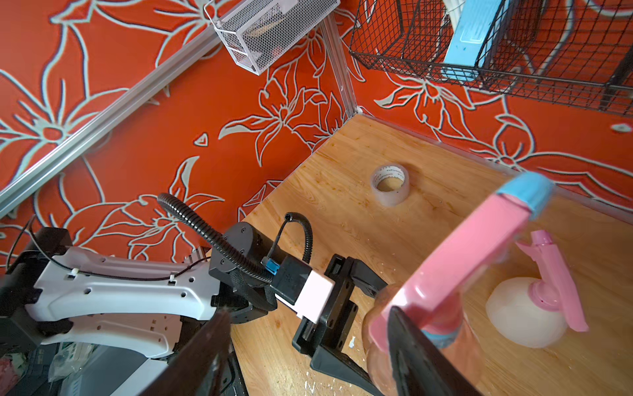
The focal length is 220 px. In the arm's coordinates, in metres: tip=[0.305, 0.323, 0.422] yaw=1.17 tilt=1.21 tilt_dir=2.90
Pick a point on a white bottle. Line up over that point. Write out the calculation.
White bottle: pixel (532, 307)
Where the gripper would land: (401, 380)
Gap right in the picture: about 0.181 m
Gap up in the picture: about 0.058 m
Picture right, in the arm's axes = (cos(yaw), sin(yaw)) = (cos(1.17), sin(1.17)) = (0.390, 0.921)
Picture up, in the arm's axes = (-sin(yaw), cos(yaw)) = (-0.921, 0.390)
Move = gap right * picture right + gap up * picture up = 0.181 * (0.390, 0.921) + 0.058 * (-0.921, 0.390) = (0.017, 0.189) m
Goal = tip + move = (0.305, 0.323) + (0.017, 0.189) = (0.322, 0.512) m
Distance to move = sqrt(0.017^2 + 0.189^2) = 0.190 m
Lined up to begin with (within 0.02 m)? 0.190 >= 0.02, so no
